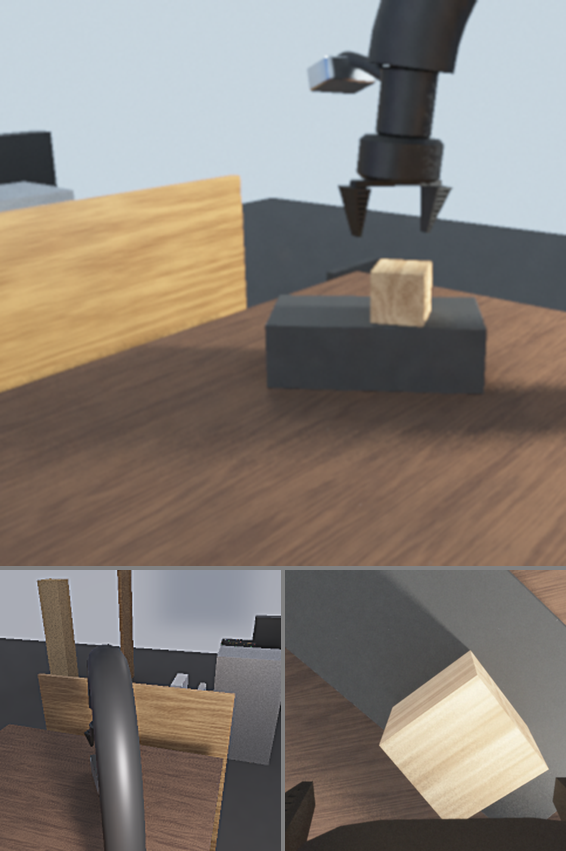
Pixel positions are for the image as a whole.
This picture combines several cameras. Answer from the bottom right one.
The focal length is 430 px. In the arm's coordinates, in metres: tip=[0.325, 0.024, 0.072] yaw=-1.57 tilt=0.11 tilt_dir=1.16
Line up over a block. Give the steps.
Block: pixel (461, 741)
Going straight down, the gripper lands at: (436, 751)
Offset right in the image ≈ 0.010 m
Offset up in the image ≈ 0.005 m
Image right, in the arm's axes = (cos(yaw), sin(yaw)) = (cos(-1.57), sin(-1.57)) = (0.001, -1.000)
Image up, in the arm's axes = (-sin(yaw), cos(yaw)) = (1.000, 0.001)
Move = offset right * image right + offset up * image up = 0.010 * (0.001, -1.000) + 0.005 * (1.000, 0.001) = (0.005, -0.010) m
Goal = tip + move = (0.325, 0.024) + (0.005, -0.010) = (0.330, 0.014) m
Length of the move = sqrt(0.005^2 + (-0.010)^2) = 0.011 m
Already lined up (within 0.02 m)? 0.011 < 0.02, so yes
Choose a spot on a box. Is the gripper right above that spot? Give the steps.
Box: pixel (432, 629)
Going straight down, the gripper lands at: (436, 751)
Offset right in the image ≈ -0.004 m
Offset up in the image ≈ 0.043 m
Image right, in the arm's axes = (cos(yaw), sin(yaw)) = (cos(-1.57), sin(-1.57)) = (0.001, -1.000)
Image up, in the arm's axes = (-sin(yaw), cos(yaw)) = (1.000, 0.001)
Move = offset right * image right + offset up * image up = -0.004 * (0.001, -1.000) + 0.043 * (1.000, 0.001) = (0.043, 0.004) m
Goal = tip + move = (0.325, 0.024) + (0.043, 0.004) = (0.368, 0.028) m
Length of the move = sqrt(0.043^2 + 0.004^2) = 0.043 m
Lined up (within 0.02 m)? 0.043 >= 0.02, so no
